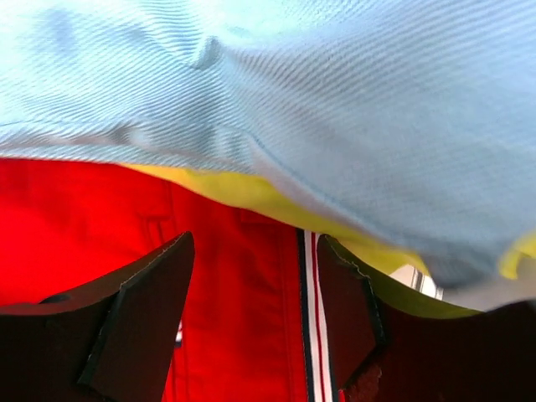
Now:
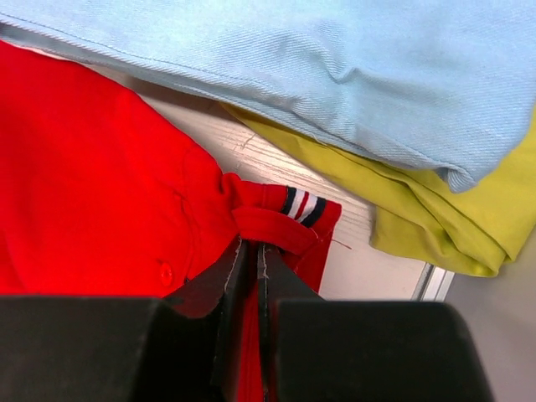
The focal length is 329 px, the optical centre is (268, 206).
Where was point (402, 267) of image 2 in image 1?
hidden
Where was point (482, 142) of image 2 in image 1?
[492, 182]
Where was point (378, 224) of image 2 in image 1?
hidden
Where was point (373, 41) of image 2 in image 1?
out of view
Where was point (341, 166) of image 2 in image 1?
[257, 193]
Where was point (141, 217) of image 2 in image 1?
hidden
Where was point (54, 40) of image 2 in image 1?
out of view
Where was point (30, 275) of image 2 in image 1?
out of view
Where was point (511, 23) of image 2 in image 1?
out of view
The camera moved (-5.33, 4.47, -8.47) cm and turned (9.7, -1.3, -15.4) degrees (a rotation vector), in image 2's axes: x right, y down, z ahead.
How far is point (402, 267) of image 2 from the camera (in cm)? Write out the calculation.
Match in image 1: hidden, so can't triangulate
Depth by eye ≈ 25.7 cm
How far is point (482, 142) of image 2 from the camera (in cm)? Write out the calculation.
Match in image 1: (492, 182)
Lens distortion: small
Corrected for the turn = (492, 182) rotated by (-9.7, 1.3, 15.4) degrees = (498, 301)
Shift in y = 301 - 142 = 159 px
Pixels from centre = 301 - 206 = 95 px
Depth = (focal length · move down - pixels from centre · move ahead) / shift = (329 · 4.47 - 95 · (-8.47)) / 159 = (1470.63 - (-804.65)) / 159 = 2275.28 / 159 = 14.3 cm
